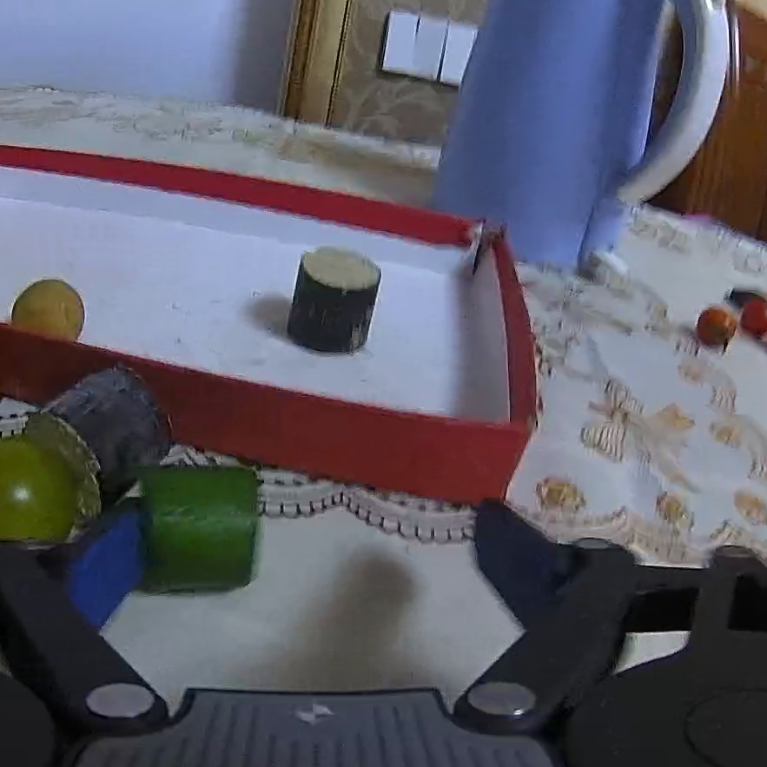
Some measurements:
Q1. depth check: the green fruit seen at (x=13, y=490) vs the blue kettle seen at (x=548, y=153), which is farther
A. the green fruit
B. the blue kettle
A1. B.

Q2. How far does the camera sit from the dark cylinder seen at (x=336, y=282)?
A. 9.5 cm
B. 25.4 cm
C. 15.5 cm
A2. B.

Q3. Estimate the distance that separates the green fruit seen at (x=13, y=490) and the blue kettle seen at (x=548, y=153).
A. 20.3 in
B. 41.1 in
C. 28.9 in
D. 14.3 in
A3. D.

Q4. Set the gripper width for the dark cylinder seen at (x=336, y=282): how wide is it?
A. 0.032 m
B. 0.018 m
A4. A.

